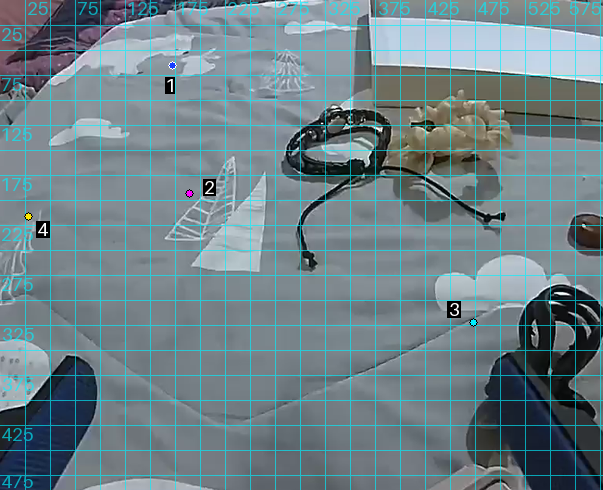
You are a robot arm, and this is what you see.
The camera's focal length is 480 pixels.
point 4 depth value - 29 cm.
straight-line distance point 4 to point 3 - 28 cm.
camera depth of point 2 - 29 cm.
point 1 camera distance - 44 cm.
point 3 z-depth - 21 cm.
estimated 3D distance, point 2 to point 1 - 21 cm.
